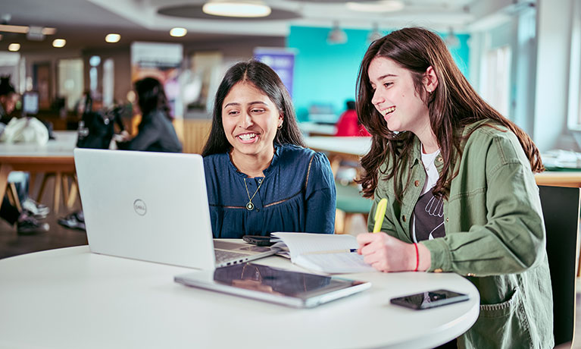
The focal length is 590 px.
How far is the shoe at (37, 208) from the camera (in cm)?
616.0
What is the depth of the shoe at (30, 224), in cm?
541.4
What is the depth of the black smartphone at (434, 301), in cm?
107.9
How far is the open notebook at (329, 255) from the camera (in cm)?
142.0
